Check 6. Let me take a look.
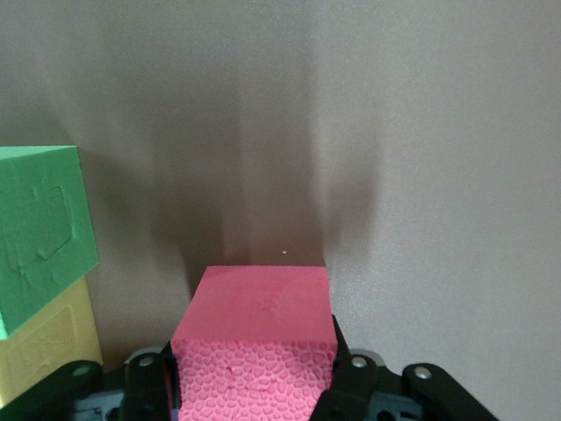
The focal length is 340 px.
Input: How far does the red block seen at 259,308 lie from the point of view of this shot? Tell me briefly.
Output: 13.2cm, roughly.
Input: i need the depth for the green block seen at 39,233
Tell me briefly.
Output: Maybe 13.0cm.
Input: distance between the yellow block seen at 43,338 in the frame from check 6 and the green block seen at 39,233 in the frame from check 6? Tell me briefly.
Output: Roughly 5.0cm.
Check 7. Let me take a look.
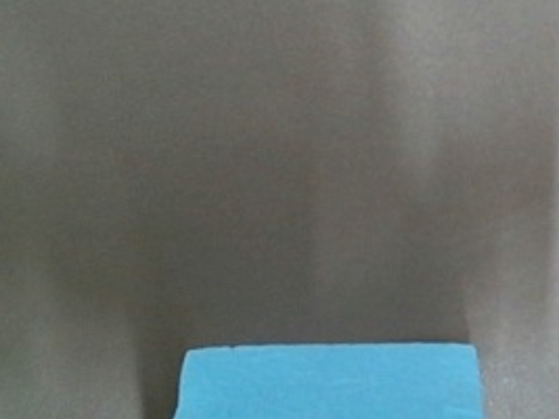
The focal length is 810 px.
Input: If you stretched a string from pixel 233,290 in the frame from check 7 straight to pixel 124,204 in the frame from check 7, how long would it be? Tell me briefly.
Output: Somewhere around 2.8cm.
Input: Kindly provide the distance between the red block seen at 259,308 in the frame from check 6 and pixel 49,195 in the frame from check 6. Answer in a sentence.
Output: They're about 9.7cm apart.
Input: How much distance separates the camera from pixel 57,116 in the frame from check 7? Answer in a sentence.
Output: It's roughly 16.3cm from the lens.
